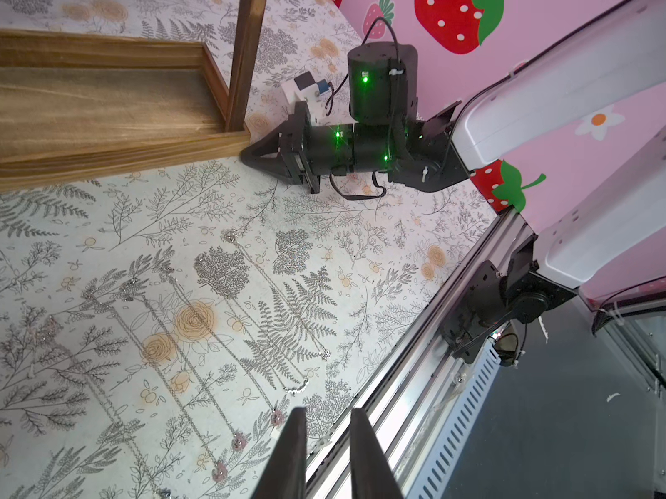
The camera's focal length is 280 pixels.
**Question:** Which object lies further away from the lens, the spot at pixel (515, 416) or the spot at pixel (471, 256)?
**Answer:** spot at pixel (471, 256)

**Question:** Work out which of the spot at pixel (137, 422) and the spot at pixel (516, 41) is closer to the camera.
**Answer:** spot at pixel (137, 422)

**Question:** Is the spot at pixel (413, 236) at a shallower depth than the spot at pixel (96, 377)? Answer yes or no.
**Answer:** no

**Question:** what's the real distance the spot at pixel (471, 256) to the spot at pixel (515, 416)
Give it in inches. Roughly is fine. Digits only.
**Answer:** 10

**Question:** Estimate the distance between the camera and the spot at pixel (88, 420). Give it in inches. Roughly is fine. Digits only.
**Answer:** 9

